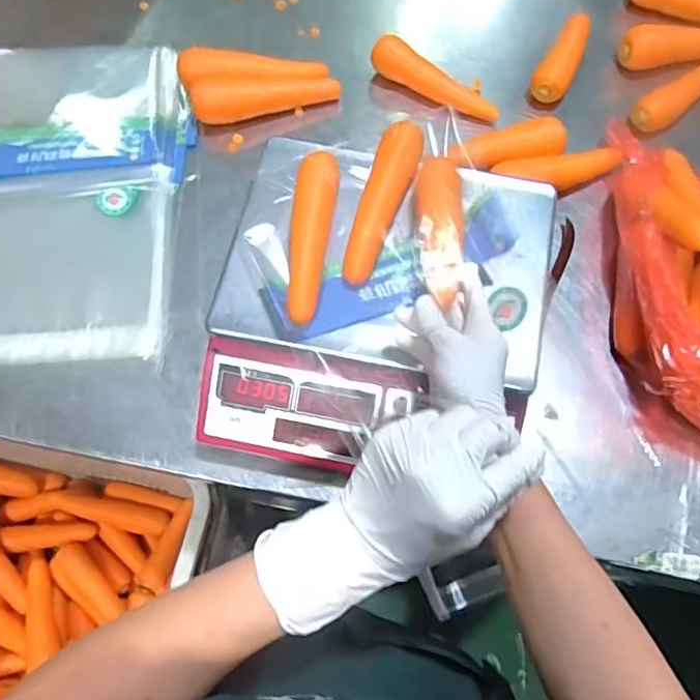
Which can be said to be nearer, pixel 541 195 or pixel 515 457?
pixel 515 457

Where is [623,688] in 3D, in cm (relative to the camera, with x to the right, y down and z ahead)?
(15.7, 19.3, 32.6)

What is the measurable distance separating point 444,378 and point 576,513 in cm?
26.7

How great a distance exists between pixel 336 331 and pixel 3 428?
1.178 ft

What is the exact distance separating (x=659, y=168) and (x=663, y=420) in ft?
0.907

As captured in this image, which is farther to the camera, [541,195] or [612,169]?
[612,169]

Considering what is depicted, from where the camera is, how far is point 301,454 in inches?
21.63

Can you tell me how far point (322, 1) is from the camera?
2.607ft

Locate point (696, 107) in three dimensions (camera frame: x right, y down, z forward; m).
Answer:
(0.454, -0.318, 0.742)

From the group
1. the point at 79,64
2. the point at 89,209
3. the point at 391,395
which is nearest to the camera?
the point at 391,395

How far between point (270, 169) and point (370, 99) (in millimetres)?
254

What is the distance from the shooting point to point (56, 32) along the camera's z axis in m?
0.797

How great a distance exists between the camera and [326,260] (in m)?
0.534

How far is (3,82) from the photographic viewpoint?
2.525 ft

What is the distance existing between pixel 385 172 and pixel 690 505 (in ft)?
1.446

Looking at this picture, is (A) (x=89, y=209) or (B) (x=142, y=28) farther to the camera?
(B) (x=142, y=28)

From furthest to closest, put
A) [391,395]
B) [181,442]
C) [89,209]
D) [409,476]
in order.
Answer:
[89,209] > [181,442] > [391,395] > [409,476]

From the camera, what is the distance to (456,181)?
0.532 metres

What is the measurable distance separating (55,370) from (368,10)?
604 millimetres

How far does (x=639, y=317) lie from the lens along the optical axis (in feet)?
1.932

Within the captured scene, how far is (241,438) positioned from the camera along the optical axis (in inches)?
21.59

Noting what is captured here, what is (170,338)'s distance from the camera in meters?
0.631

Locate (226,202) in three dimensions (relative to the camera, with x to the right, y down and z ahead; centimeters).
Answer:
(-14.7, -17.6, 69.2)
